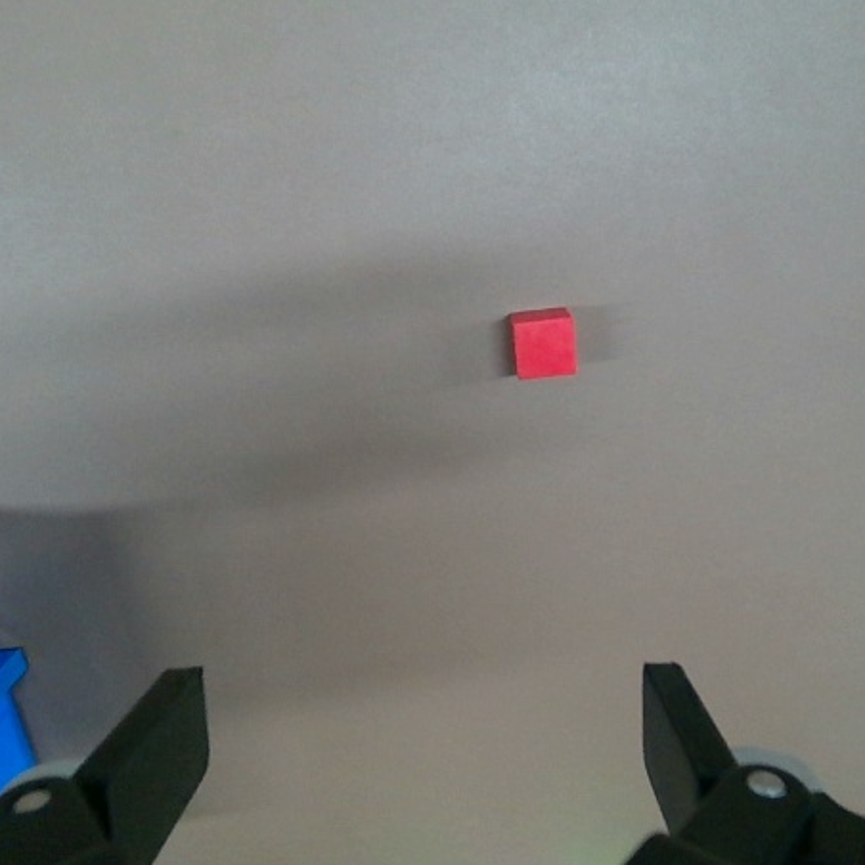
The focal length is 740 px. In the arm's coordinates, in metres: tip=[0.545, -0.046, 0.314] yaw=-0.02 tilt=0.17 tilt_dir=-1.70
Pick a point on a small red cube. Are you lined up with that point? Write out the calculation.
Small red cube: pixel (544, 337)
Going straight down, the gripper lands at: (461, 361)
Offset right in the image ≈ 0.051 m
Offset up in the image ≈ 0.021 m
Image right, in the arm's axes = (cos(yaw), sin(yaw)) = (cos(-0.02), sin(-0.02)) = (1.000, -0.020)
Image up, in the arm's axes = (-sin(yaw), cos(yaw)) = (0.020, 1.000)
Move = offset right · image right + offset up · image up = 0.051 · (1.000, -0.020) + 0.021 · (0.020, 1.000) = (0.051, 0.020) m
Goal = tip + move = (0.545, -0.046) + (0.051, 0.020) = (0.596, -0.026) m
Distance to move = √(0.051² + 0.020²) = 0.055 m
Lined up (within 0.02 m)? 0.055 ≥ 0.02, so no
